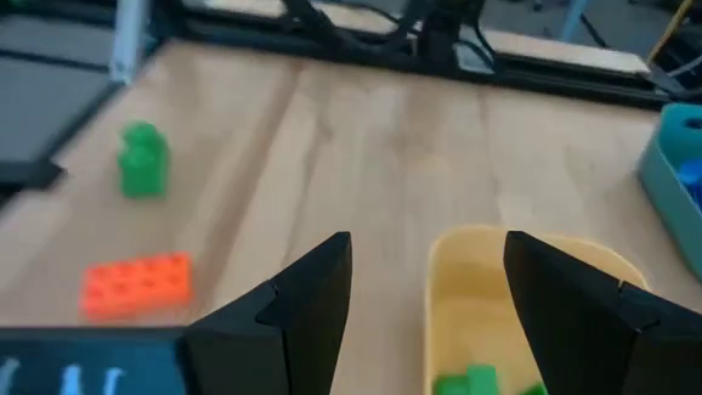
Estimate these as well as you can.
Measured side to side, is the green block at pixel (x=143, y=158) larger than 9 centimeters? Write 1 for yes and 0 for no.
0
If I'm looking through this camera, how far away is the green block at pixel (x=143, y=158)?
31.6 centimeters
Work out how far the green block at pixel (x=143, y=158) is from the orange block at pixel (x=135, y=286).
11.0 centimeters
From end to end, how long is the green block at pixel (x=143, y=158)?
6.7 centimeters
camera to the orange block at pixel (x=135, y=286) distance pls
25.7 centimeters
